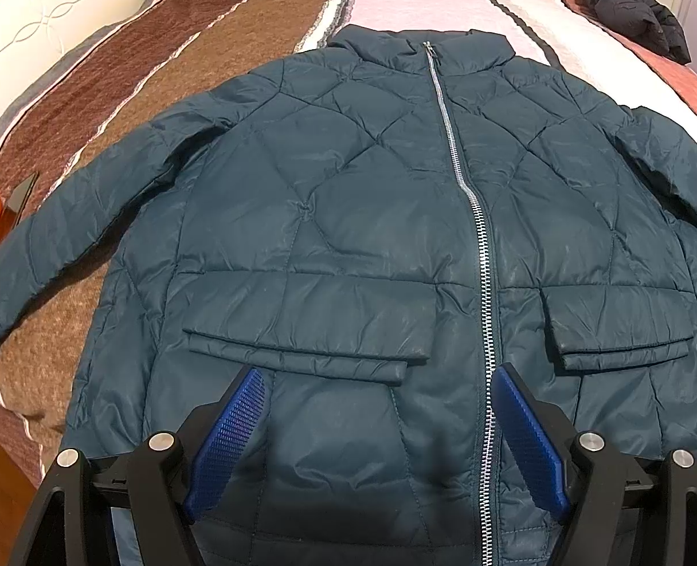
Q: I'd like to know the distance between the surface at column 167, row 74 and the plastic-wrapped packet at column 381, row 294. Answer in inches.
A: not visible
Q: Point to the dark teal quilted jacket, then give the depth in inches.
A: column 355, row 227, 8 inches
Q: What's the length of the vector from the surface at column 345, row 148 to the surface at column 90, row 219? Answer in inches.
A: 9
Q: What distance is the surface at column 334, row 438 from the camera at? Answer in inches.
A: 6
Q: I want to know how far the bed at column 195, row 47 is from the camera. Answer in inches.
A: 21
